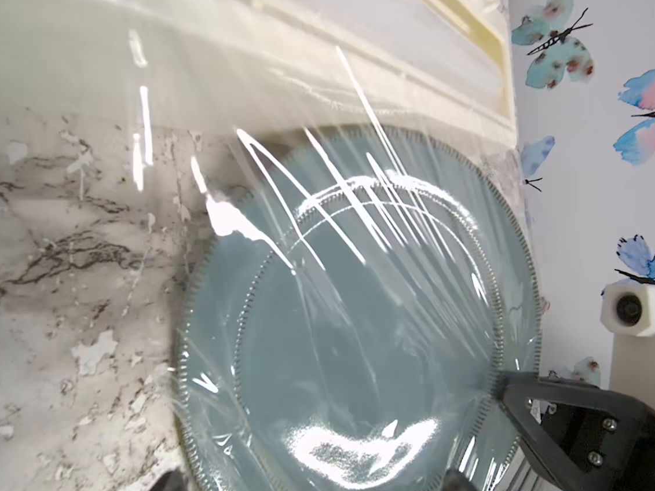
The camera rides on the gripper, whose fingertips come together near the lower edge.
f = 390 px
Question: How much left-right adjustment before the fingers are lined up with the grey-blue plate at (x=354, y=334) in cm?
Answer: 2.3 centimetres to the right

